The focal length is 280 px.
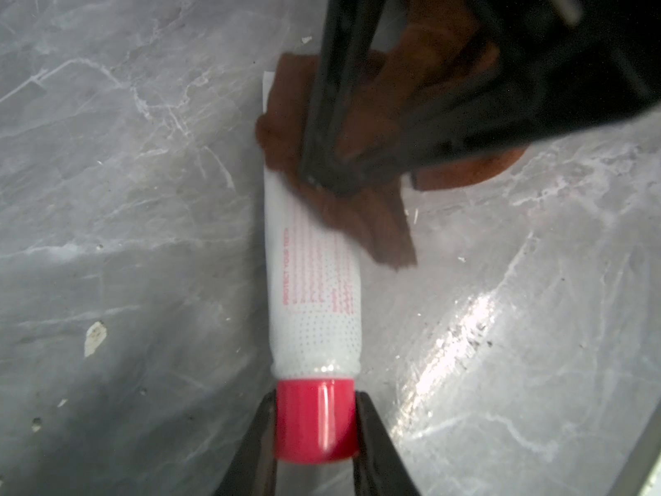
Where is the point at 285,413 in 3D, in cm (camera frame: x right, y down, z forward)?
(-1.4, 4.8, 8.6)

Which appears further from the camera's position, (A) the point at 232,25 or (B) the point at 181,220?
(A) the point at 232,25

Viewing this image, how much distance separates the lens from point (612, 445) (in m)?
0.116

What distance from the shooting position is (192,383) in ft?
0.376

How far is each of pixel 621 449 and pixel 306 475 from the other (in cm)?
12.8

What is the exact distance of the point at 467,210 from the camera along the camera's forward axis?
0.454ft

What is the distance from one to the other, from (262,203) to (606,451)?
17.6 cm

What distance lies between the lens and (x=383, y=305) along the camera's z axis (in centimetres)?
12.6

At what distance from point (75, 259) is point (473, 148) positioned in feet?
0.543

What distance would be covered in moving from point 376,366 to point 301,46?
6.48 inches

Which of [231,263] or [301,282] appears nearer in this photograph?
[301,282]

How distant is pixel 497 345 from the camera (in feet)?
0.405

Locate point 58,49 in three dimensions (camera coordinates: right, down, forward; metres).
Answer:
(-0.154, -0.105, 0.152)

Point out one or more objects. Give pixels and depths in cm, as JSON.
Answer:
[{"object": "white toothpaste tube", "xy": [312, 296], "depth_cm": 9.8}]

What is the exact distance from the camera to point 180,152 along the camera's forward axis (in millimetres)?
140

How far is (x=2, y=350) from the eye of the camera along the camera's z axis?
115 mm

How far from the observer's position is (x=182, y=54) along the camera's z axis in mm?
154

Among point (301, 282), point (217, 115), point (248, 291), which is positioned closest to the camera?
point (301, 282)
